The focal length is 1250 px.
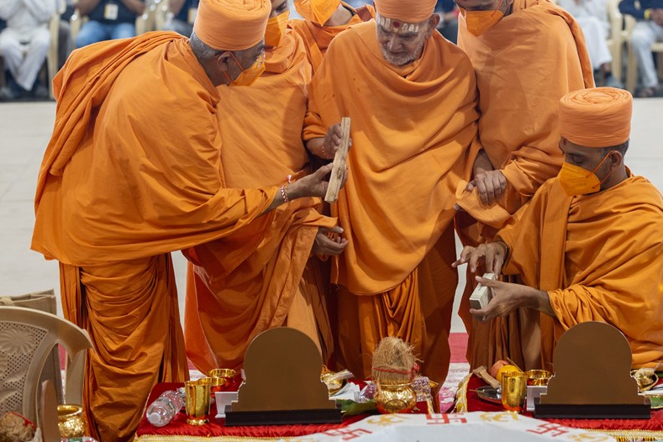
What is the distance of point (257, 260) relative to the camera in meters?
4.60

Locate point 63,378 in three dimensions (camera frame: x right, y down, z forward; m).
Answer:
(-1.23, 0.73, 5.84)

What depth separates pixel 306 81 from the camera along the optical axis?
4836 millimetres

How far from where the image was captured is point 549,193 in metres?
4.39

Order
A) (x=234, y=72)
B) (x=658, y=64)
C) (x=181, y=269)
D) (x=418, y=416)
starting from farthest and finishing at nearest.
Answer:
(x=658, y=64)
(x=181, y=269)
(x=234, y=72)
(x=418, y=416)

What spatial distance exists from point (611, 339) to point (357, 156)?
1.27 metres

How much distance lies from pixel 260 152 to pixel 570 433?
5.56ft

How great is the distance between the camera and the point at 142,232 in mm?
4355

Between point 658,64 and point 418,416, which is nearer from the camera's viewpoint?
point 418,416

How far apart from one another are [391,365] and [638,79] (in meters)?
9.83

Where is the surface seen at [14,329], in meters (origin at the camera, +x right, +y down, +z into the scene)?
(-1.04, 0.36, 4.15)

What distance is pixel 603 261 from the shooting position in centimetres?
422

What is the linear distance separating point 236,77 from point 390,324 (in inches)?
43.7

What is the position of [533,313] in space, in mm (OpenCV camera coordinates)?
(715, 329, 4397)

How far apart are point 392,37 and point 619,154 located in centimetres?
94

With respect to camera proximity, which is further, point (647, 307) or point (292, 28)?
point (292, 28)

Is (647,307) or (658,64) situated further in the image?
(658,64)

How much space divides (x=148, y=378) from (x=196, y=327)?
1.78ft

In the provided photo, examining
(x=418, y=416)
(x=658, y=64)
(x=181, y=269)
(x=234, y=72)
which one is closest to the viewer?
(x=418, y=416)

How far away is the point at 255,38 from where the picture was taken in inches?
168

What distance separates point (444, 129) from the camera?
15.5ft

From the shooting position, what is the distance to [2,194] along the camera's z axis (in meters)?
9.46

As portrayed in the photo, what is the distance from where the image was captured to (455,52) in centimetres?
472
